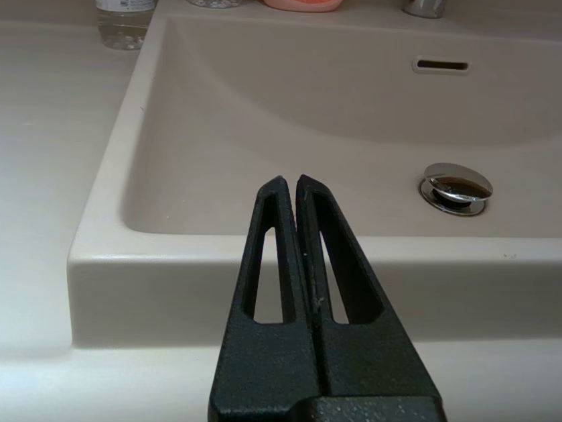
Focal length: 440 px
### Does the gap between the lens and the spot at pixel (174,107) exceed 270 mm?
Yes

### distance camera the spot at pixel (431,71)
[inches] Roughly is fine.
19 in

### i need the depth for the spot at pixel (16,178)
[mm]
275 mm

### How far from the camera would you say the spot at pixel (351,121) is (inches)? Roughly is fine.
19 in

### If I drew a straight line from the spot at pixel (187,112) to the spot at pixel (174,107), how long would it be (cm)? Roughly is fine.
3 cm

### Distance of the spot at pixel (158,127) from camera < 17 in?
Yes

